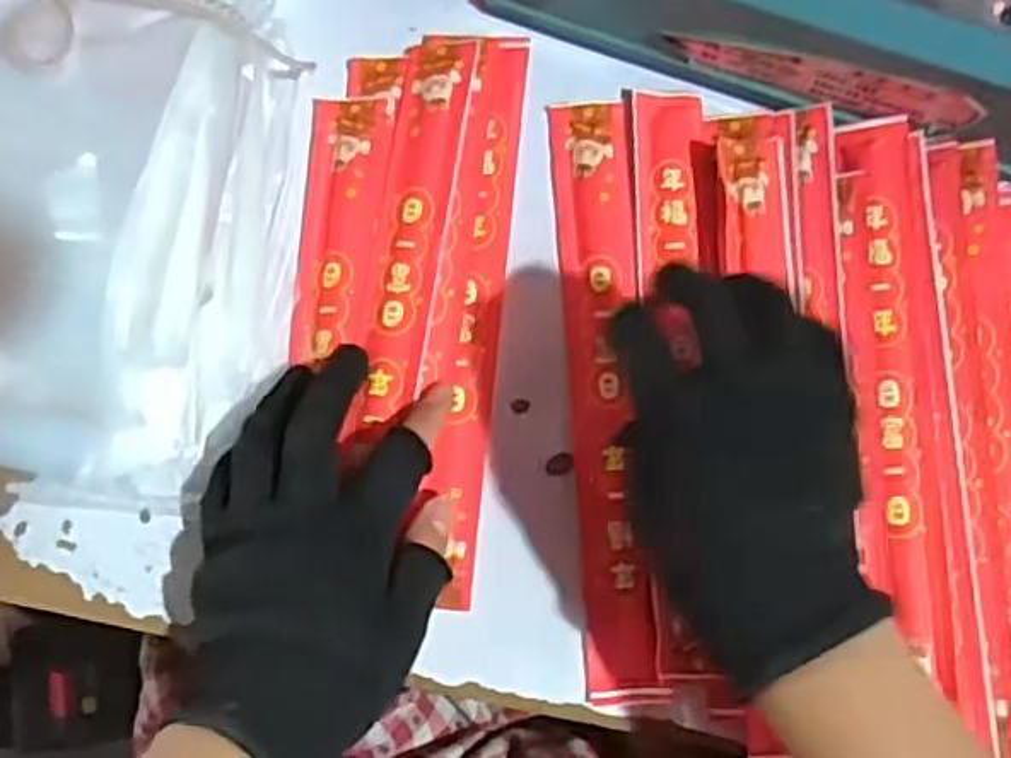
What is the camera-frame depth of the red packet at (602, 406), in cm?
42.8
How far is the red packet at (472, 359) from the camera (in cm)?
43.4
